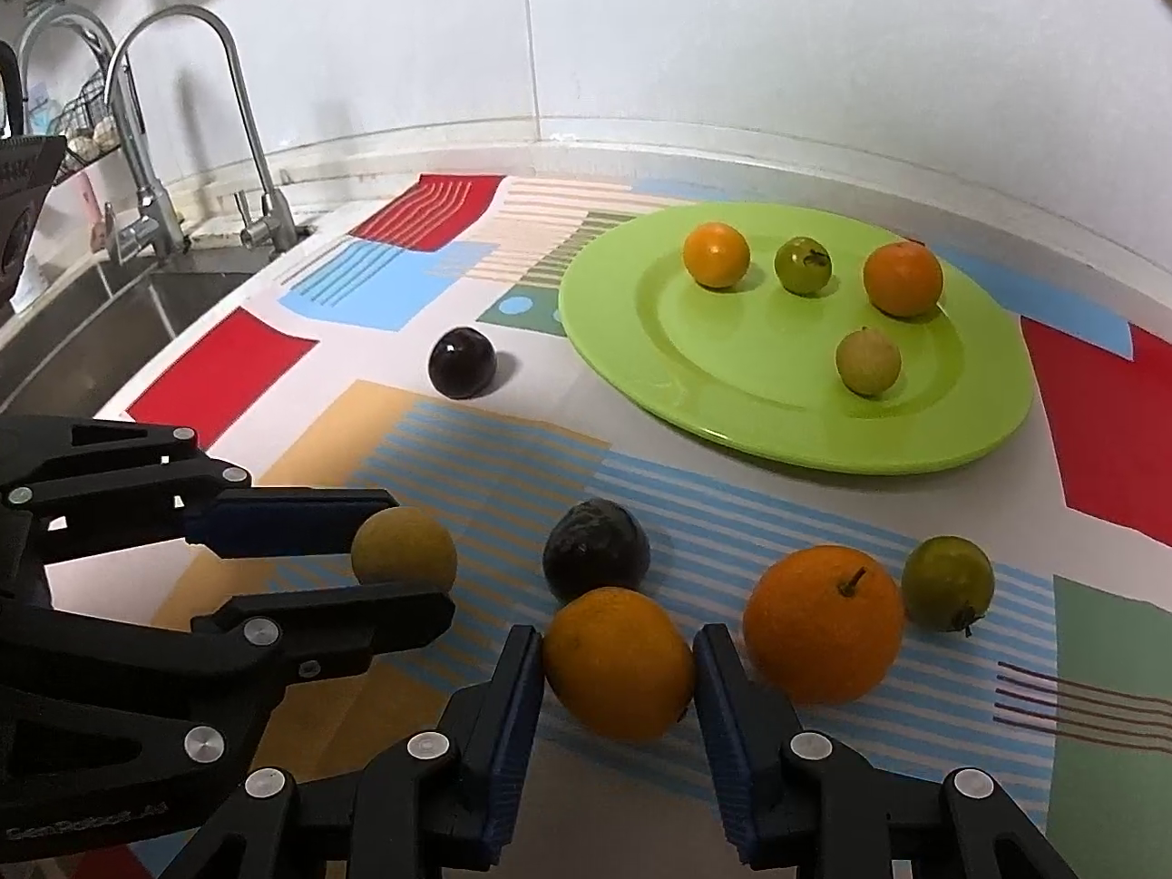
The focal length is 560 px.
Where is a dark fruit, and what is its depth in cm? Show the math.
Position in the image: (597, 544)
Opposite edges: (542, 557), (645, 537)
Size in pixels = √((645 - 542)² + (557 - 537)²) = 105 px
Real size ≈ 2.8 cm
Depth = focal length × real size / size in pixels = 560 × 2.8 / 105 = 14.9 cm
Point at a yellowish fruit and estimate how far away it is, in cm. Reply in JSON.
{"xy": [405, 544], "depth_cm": 12.4}
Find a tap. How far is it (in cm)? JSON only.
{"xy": [274, 224], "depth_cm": 36.8}
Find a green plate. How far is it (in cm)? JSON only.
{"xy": [737, 367], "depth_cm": 21.6}
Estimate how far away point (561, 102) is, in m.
0.320
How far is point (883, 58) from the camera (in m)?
0.221
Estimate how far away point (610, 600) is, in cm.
11.5
